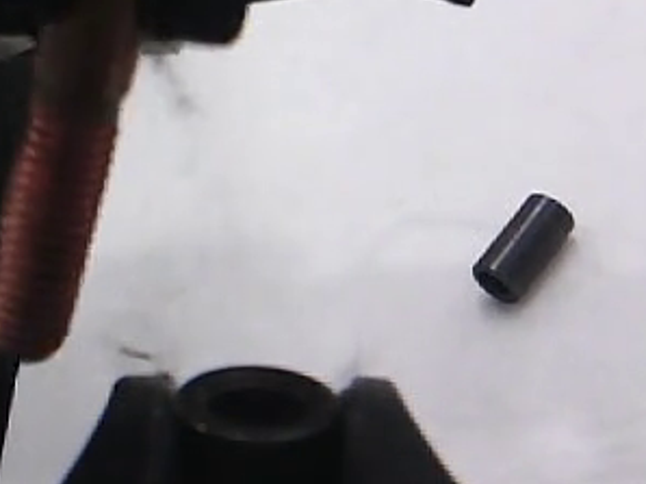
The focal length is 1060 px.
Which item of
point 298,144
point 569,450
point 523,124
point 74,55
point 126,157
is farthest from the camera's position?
point 126,157

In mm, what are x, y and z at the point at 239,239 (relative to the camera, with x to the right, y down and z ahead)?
(-34, -1, 434)

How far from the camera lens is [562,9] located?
44.9 centimetres

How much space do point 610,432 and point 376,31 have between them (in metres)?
0.255

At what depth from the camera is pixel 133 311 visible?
432mm

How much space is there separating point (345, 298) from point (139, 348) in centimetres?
8.7

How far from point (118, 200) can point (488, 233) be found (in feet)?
0.644

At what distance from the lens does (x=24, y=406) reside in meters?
0.420

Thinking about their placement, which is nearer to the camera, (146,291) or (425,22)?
(146,291)

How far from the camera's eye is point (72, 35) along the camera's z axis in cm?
9.2

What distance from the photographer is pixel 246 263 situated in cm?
42.2

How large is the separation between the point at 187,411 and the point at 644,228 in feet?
0.884

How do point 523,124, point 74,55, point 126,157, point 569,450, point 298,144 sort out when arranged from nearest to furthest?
1. point 74,55
2. point 569,450
3. point 523,124
4. point 298,144
5. point 126,157

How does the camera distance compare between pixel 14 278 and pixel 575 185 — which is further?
pixel 575 185

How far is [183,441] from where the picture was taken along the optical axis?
0.103 m

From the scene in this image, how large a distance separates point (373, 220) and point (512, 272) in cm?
7.9

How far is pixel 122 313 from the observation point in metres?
0.434

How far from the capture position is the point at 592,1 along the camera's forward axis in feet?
1.459

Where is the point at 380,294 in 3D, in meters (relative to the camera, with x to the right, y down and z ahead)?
(0.020, 0.018, 0.378)

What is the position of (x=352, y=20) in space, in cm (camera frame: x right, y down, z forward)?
(1.4, -10.9, 51.8)

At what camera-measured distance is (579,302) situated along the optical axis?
1.110 ft

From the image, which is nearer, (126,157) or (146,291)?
(146,291)

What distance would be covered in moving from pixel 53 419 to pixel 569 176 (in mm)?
212
